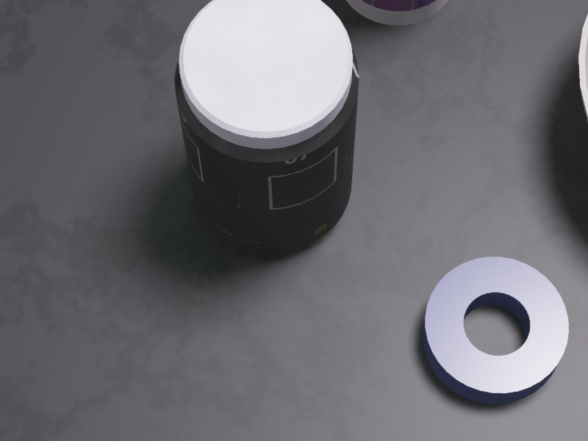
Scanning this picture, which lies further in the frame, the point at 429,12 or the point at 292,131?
the point at 429,12

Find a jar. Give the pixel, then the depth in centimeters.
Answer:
(268, 120), 65.3 centimeters

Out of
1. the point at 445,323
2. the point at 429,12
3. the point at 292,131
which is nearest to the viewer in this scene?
the point at 292,131

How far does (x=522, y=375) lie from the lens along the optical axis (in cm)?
73.3

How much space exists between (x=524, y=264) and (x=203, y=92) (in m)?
0.194

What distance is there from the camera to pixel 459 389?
2.438 feet

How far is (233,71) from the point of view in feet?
2.170

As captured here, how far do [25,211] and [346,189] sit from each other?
6.49 inches

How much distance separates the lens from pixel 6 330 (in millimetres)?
763

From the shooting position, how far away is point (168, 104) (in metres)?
0.809

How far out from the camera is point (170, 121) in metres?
0.805

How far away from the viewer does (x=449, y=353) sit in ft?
2.419

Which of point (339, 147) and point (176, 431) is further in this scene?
point (176, 431)

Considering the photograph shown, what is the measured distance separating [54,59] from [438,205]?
0.217m

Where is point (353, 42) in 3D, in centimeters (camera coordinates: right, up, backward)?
(3.2, 9.4, -82.2)

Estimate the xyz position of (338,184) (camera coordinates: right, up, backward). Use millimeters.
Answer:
(21, 17, -731)

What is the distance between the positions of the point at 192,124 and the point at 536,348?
20.0cm

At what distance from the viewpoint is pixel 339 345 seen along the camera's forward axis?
2.490ft
